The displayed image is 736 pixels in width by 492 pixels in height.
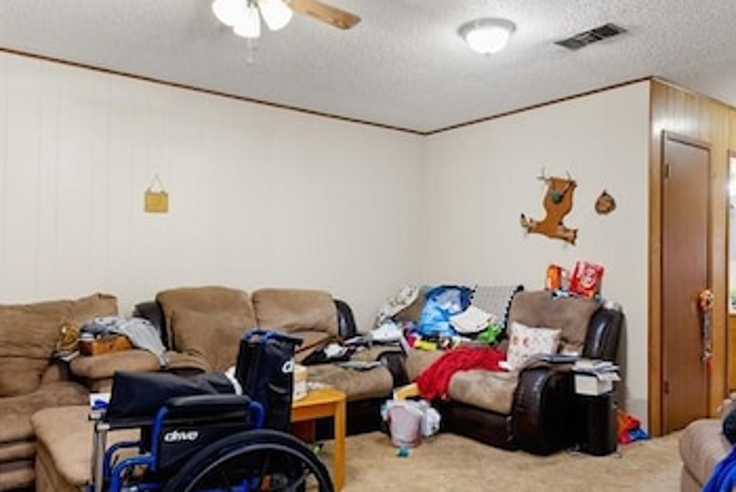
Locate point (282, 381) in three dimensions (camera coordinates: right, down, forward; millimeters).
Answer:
(-314, 505, 2196)

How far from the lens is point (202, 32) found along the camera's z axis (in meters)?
3.50

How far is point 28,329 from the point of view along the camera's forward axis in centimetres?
349

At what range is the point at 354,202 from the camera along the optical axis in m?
5.55

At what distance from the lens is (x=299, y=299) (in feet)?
15.7

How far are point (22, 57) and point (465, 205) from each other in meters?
3.68

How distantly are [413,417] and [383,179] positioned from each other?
2.64 metres

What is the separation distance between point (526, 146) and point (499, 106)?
1.34 feet

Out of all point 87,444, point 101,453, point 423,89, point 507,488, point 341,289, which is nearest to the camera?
point 101,453

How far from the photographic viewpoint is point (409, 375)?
177 inches

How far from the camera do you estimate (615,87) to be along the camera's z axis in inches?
171

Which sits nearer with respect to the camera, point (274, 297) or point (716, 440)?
point (716, 440)

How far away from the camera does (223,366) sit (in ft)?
13.4

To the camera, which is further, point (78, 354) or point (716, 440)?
point (78, 354)

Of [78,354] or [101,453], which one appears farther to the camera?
[78,354]

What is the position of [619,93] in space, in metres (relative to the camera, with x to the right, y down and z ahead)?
(1.84, -1.11, 4.31)

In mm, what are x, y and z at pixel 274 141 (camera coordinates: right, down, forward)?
(-791, -885, 5062)

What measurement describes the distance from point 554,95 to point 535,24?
1.50m

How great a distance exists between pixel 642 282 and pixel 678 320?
49 cm

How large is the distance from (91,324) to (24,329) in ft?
1.16

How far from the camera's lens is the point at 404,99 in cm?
485

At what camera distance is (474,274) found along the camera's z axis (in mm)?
5389

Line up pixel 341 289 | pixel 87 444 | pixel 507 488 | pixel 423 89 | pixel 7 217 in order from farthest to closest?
pixel 341 289, pixel 423 89, pixel 7 217, pixel 507 488, pixel 87 444
